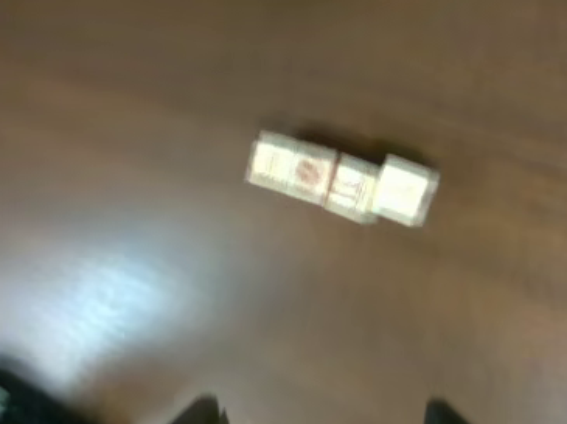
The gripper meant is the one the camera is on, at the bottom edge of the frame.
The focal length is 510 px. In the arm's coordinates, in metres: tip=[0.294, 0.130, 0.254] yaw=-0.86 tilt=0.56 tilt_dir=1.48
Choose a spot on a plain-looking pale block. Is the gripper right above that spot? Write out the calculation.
Plain-looking pale block: at (407, 179)
Spot straight below the gripper: (479, 279)
Offset right in the picture ≈ -0.041 m
Offset up in the picture ≈ 0.064 m
Picture right, in the arm's axes = (cos(yaw), sin(yaw)) = (cos(-0.86), sin(-0.86)) = (0.652, -0.758)
Picture up, in the arm's axes = (-sin(yaw), cos(yaw)) = (0.758, 0.652)
Move = offset right * picture right + offset up * picture up = -0.041 * (0.652, -0.758) + 0.064 * (0.758, 0.652) = (0.022, 0.073) m
Target = tip + move = (0.294, 0.130) + (0.022, 0.073) = (0.316, 0.203) m
Length of the move = sqrt(0.022^2 + 0.073^2) = 0.076 m
Lined up (within 0.02 m)? 0.076 >= 0.02, so no
